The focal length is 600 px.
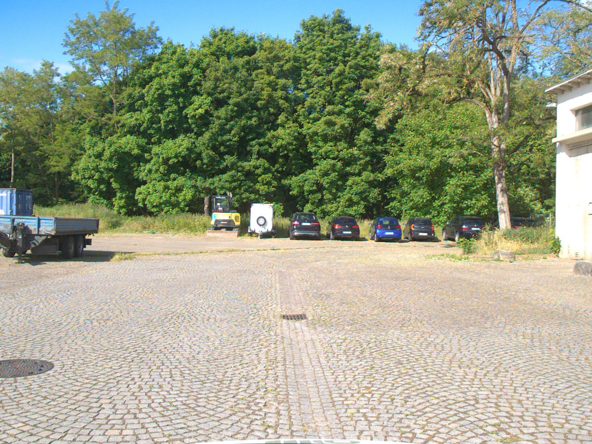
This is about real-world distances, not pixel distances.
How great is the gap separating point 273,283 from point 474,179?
1302 inches

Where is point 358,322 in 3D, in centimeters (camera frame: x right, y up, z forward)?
(96, -148, 925)

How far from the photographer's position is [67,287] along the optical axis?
514 inches

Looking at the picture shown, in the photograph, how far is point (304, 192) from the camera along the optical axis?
194ft

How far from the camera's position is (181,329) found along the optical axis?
8259 millimetres

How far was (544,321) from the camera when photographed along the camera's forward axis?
8.90m

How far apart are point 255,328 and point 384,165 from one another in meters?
50.2

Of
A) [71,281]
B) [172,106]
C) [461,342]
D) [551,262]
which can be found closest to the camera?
[461,342]

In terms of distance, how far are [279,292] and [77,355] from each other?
22.9ft

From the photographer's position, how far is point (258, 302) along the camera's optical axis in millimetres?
11257

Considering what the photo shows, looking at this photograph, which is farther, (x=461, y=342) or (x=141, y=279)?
(x=141, y=279)

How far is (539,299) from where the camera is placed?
11.0 meters

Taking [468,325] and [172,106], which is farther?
[172,106]

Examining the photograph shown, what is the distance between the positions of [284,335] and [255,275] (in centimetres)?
790

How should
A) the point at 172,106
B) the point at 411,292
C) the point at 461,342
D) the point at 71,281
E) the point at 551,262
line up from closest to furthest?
the point at 461,342 → the point at 411,292 → the point at 71,281 → the point at 551,262 → the point at 172,106

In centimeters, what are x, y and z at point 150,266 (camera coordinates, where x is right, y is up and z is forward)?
(-452, -131, 1840)

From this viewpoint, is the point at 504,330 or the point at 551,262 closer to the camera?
the point at 504,330

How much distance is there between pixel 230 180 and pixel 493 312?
38761 mm

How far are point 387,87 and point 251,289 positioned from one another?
14.9 metres

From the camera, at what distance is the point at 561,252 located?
68.0 ft

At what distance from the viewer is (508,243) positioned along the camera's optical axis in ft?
75.2

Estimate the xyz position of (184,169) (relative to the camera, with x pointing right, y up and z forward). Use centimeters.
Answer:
(-1013, 452, 5372)

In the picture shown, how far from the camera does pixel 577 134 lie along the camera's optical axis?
62.6 feet
